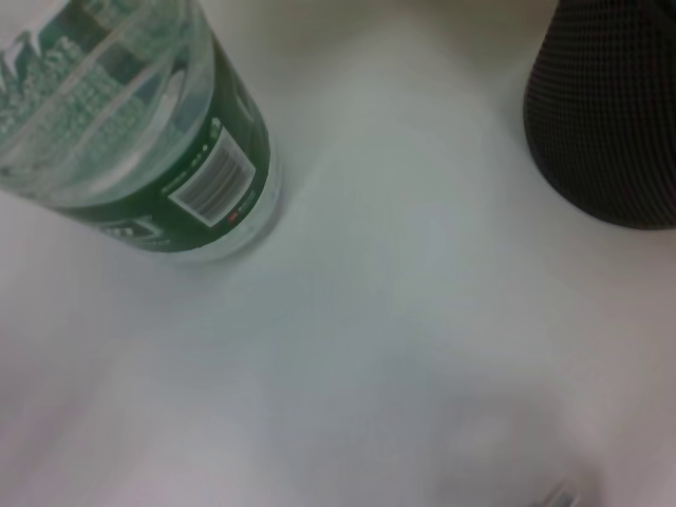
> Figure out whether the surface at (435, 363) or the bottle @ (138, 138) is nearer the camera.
The bottle @ (138, 138), it seems.
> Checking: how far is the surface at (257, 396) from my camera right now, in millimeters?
The depth is 207mm.
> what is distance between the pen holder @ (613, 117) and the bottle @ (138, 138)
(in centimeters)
It's about 11cm.
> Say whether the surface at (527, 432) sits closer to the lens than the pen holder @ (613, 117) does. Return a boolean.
False
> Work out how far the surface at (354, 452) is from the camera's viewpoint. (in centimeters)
Approximately 20cm.
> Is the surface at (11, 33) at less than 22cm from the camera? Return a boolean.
True
